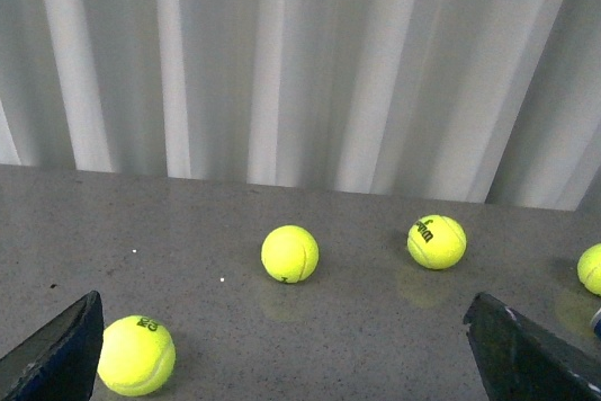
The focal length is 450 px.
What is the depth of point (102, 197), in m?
0.677
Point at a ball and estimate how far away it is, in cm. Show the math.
Pixel: (137, 354)
Endpoints: (131, 395), (144, 317)
Size in the image = sqrt((144 - 131)^2 + (395 - 317)^2) = 79 px
Physical size: about 6.4 cm
Depth = focal length * physical size / size in the image = 450 * 6.4 / 79 = 36.5 cm
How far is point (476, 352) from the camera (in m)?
0.097
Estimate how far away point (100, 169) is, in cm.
74.9
